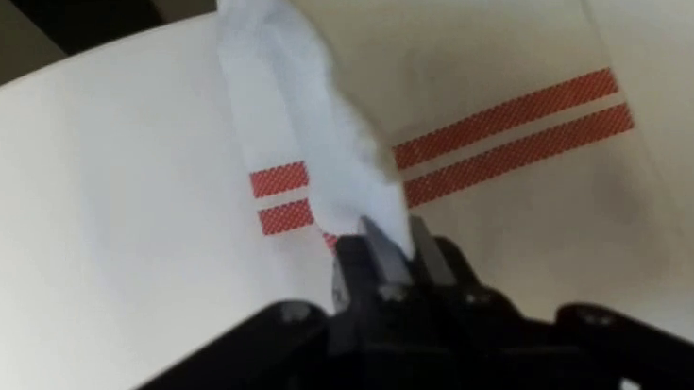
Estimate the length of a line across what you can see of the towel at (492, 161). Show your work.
True span ~ 14.1 cm
Edge pixels: (257, 212), (636, 130)
Span in pixels = sqrt((636 - 257)**2 + (212 - 130)**2) = 388 px
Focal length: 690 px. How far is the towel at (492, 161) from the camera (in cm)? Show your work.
Distance = focal length * true span / span in pixels = 690 * 14.1 / 388 = 25.1 cm
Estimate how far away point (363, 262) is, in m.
0.154
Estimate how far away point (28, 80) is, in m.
0.289
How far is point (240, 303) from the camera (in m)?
0.265
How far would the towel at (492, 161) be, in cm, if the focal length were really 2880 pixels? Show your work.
Distance = focal length * true span / span in pixels = 2880 * 14.1 / 388 = 104.7 cm
